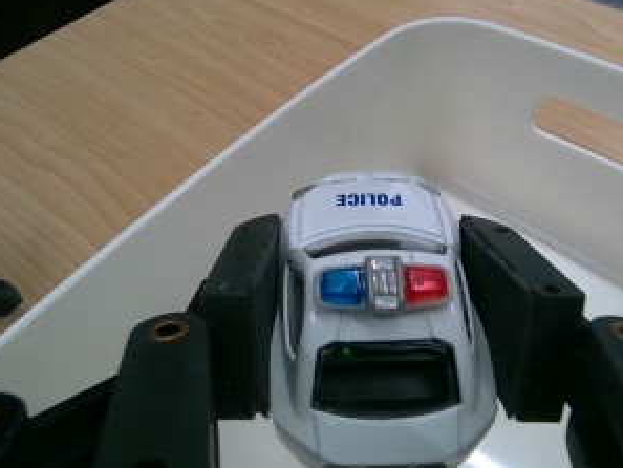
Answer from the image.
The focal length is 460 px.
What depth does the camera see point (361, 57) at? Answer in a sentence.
In camera coordinates, point (361, 57) has a depth of 18.6 cm.
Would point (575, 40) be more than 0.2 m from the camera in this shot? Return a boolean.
True
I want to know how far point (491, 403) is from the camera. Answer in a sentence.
Point (491, 403) lies at roughly 7.9 cm from the camera.
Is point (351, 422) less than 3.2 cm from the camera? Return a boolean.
False
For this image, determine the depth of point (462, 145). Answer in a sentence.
Point (462, 145) appears at a camera distance of 23.8 cm.
